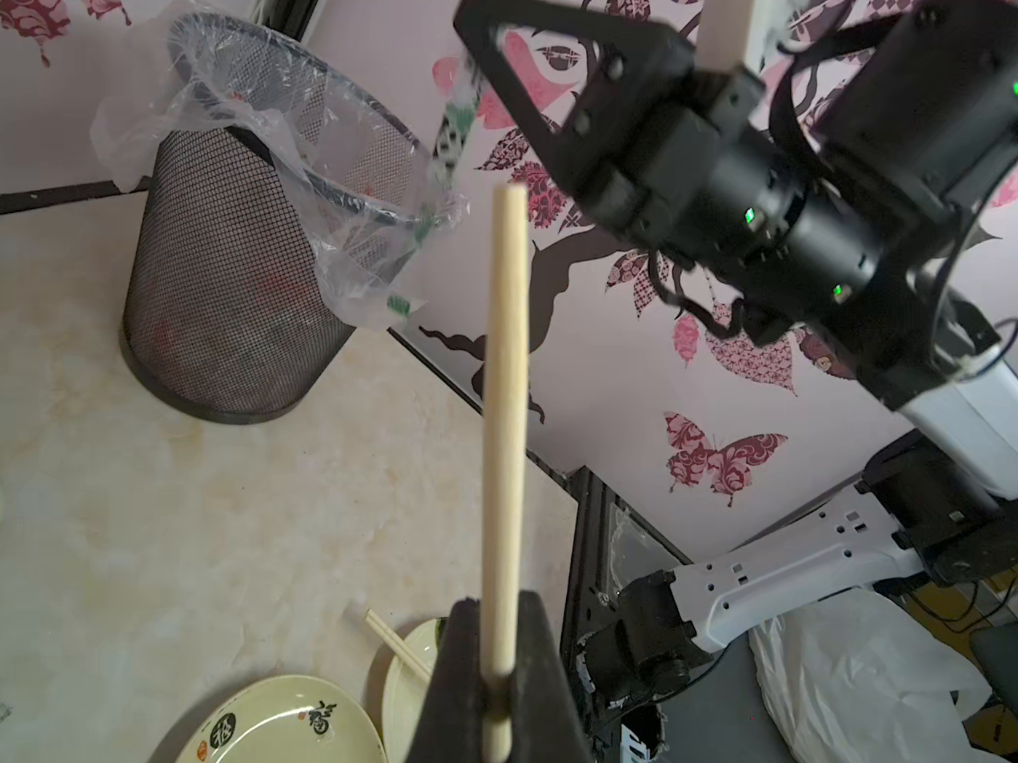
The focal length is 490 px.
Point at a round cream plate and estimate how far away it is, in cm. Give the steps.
Position in the image: (285, 747)
Edges: (190, 740), (379, 740)
Apparent span = 379 - 190 = 189 px
Physical span ≈ 12.8 cm
Distance = focal length × physical span / apparent span = 490 × 12.8 / 189 = 33.2 cm
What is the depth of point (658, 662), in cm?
46.9
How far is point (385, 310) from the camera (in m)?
0.44
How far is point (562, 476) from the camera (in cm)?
85.3
